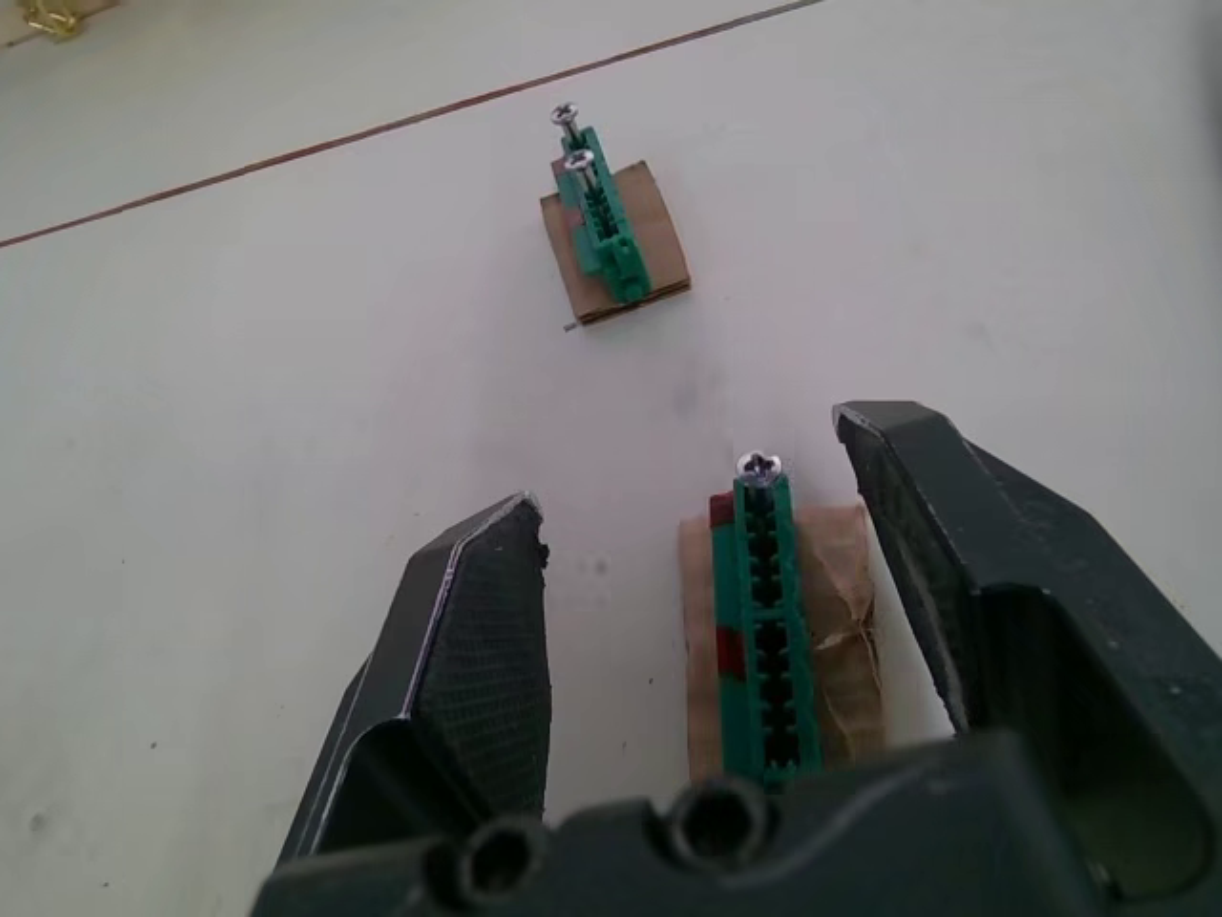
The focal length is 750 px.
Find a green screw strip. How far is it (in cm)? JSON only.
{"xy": [764, 612], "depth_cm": 9.6}
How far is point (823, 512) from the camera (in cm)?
10.9
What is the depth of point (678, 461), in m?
0.12
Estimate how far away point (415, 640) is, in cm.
7.1
